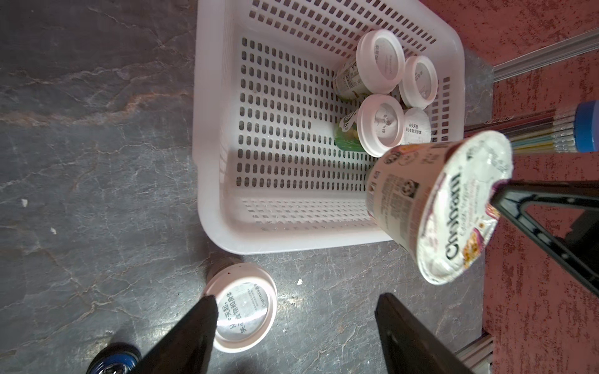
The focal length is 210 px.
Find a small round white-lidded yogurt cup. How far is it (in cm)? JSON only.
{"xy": [371, 73], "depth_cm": 25.1}
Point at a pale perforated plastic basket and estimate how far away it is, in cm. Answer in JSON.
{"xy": [281, 195], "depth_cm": 28.0}
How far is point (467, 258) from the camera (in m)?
0.147
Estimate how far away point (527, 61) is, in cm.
56.5
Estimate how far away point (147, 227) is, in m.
0.216
